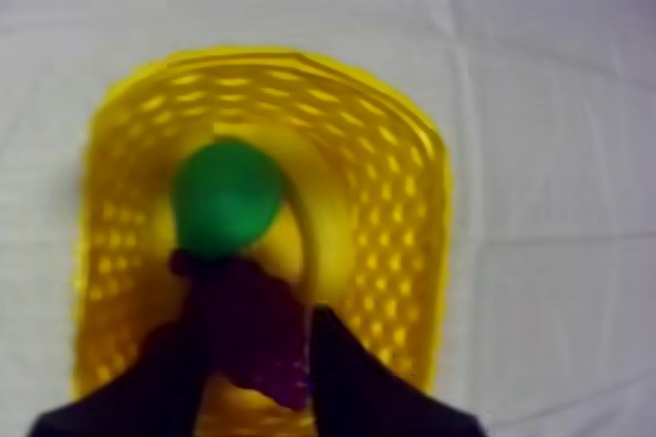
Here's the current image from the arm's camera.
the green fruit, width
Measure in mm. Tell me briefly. The green fruit is approximately 60 mm in width.
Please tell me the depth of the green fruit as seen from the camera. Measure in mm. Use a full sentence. The distance from the camera to the green fruit comes out to 244 mm.
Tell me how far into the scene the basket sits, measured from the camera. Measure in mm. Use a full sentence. Seen from the camera, the basket lies at a depth of 228 mm.
